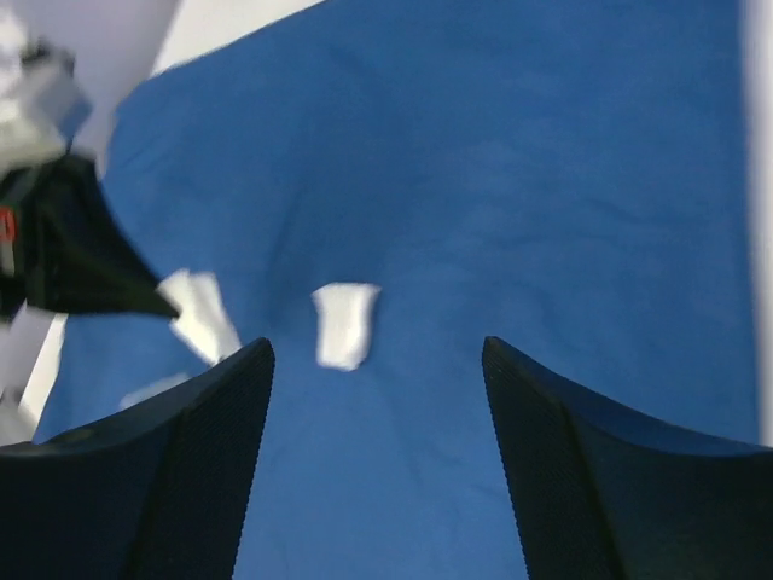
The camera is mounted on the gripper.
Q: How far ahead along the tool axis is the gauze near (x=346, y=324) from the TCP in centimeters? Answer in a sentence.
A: Along the gripper's pointing direction, the gauze near (x=346, y=324) lies ahead of the fingertips by 14.3 centimetres.
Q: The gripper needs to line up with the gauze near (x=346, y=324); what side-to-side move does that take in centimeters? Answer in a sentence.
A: The horizontal offset in the image from the tool tip to the gauze near (x=346, y=324) is 2.8 centimetres left.
